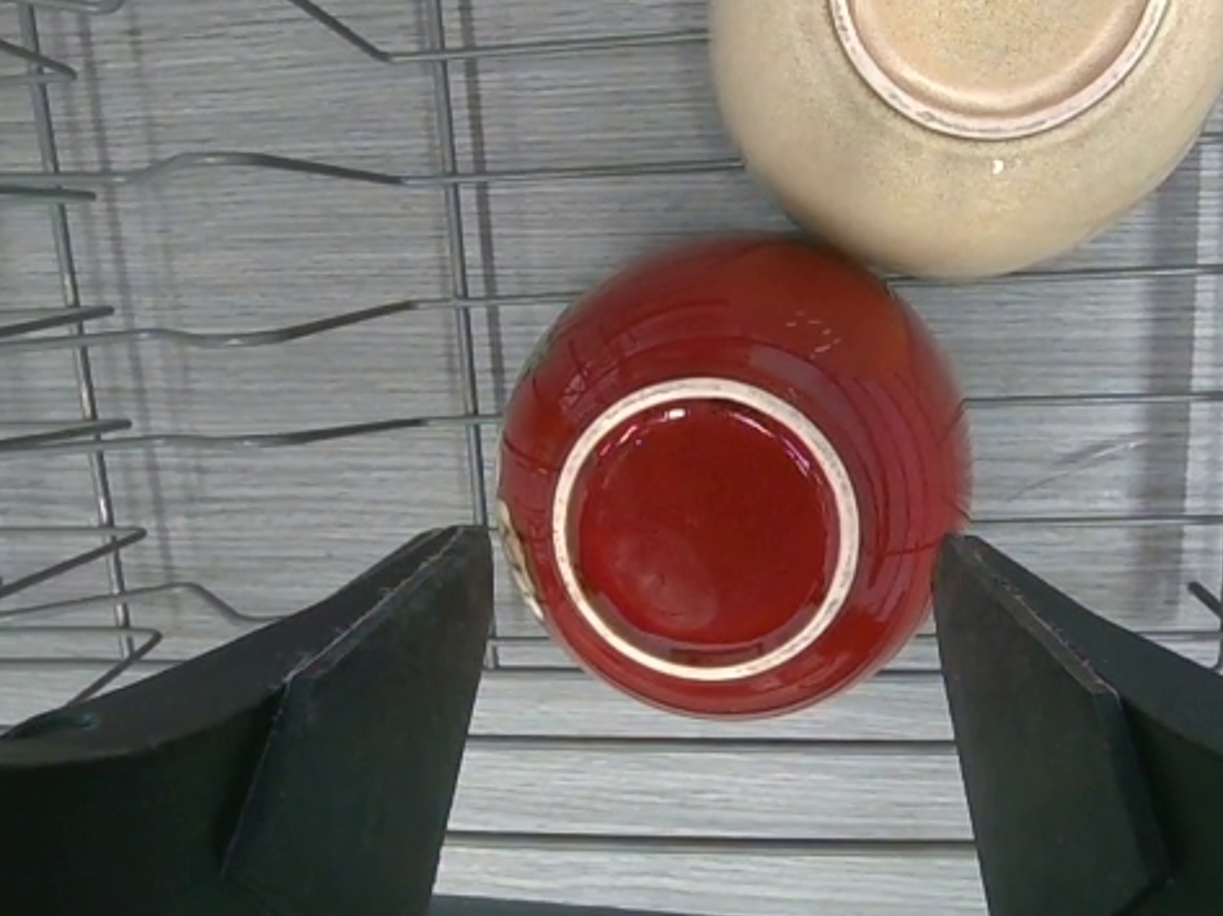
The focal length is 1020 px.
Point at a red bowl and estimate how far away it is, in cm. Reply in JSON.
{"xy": [735, 485], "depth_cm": 18.8}
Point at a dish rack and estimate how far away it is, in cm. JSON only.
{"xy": [293, 109], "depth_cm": 27.3}
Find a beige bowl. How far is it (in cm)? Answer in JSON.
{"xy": [976, 19], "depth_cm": 17.3}
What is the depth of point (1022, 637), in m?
0.106
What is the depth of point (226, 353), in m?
0.289
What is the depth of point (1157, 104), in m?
0.179
